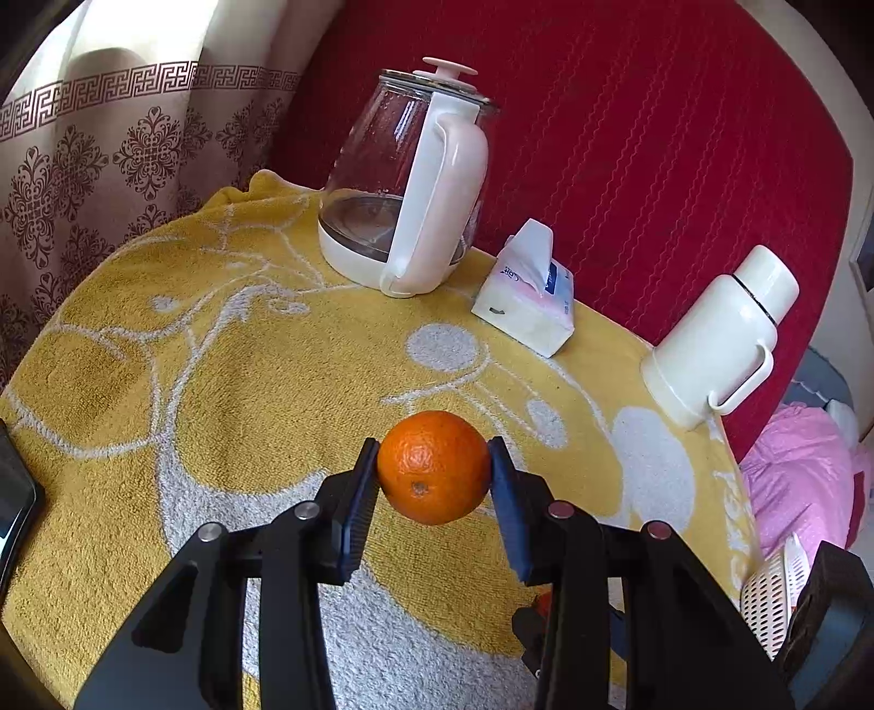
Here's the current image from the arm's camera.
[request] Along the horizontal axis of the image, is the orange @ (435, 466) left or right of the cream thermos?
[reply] left
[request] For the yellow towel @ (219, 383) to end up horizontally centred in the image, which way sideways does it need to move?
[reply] right
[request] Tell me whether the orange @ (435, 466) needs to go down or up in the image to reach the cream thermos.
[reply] up
